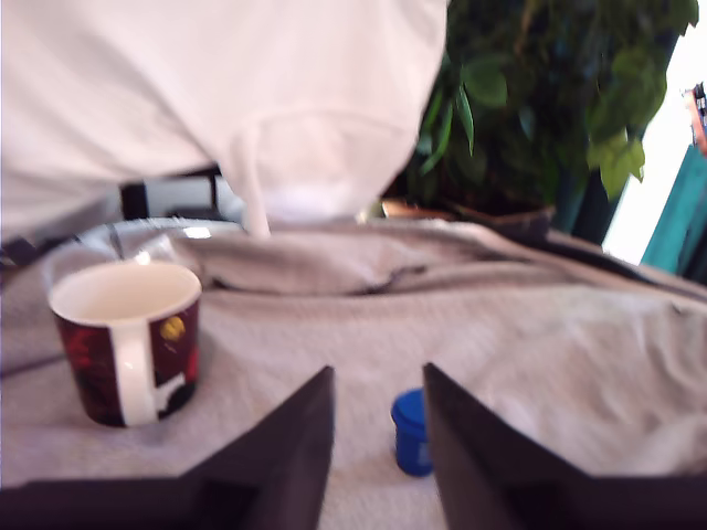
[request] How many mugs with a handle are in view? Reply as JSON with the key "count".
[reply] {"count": 1}
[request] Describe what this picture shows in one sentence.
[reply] A gripper's two dark fingers reach toward a small blue object on a greyish cloth, with a dark red and white mug to the left and white fabric and a green plant behind.
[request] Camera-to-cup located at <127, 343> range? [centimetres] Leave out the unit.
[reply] 28.2
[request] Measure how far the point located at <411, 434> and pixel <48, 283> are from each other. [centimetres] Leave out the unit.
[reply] 30.7
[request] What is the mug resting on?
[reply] A greyish cloth
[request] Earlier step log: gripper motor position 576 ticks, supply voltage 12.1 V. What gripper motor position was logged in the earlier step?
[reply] The logged gripper motor position was 576 ticks.
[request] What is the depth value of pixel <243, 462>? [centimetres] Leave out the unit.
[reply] 8.4
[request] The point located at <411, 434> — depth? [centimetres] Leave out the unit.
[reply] 26.9
